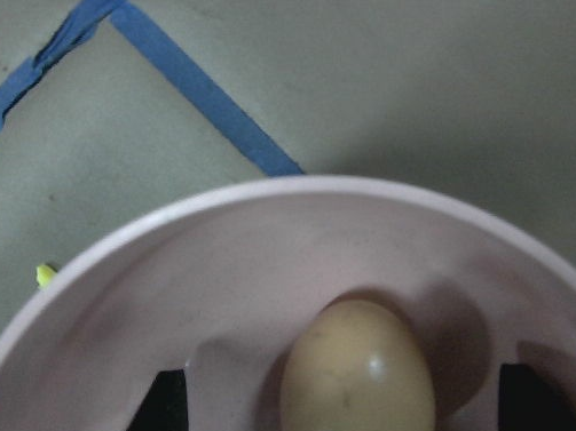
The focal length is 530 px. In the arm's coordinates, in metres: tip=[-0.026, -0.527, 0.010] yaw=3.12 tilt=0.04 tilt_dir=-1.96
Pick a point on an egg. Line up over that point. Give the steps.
Egg: at (357, 400)
Spot straight below the gripper: (339, 383)
Error right in the picture ≈ 0.002 m
Error up in the picture ≈ 0.007 m (as if seen from straight overhead; perspective puts the point's pixel below the landing spot)
Picture right, in the arm's axes = (cos(yaw), sin(yaw)) = (cos(3.12), sin(3.12)) = (-1.000, 0.022)
Picture up, in the arm's axes = (-sin(yaw), cos(yaw)) = (-0.022, -1.000)
Move = error right × picture right + error up × picture up = 0.002 × (-1.000, 0.022) + 0.007 × (-0.022, -1.000) = (-0.002, -0.007) m
Target = tip + move = (-0.026, -0.527) + (-0.002, -0.007) = (-0.028, -0.534) m
Length of the move = √((-0.002)² + (-0.007)²) = 0.007 m
Already lined up (within 0.02 m)? 0.007 < 0.02, so yes
